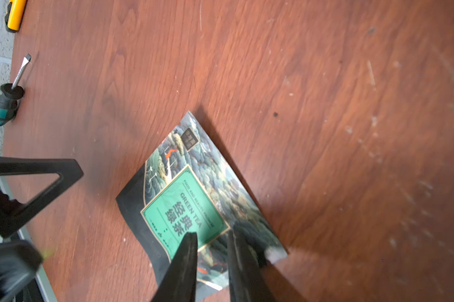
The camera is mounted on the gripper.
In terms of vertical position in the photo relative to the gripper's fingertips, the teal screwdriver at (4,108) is further up.
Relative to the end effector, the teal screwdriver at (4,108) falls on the left.
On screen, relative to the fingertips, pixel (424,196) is higher.
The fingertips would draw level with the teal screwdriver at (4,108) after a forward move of 24 cm.
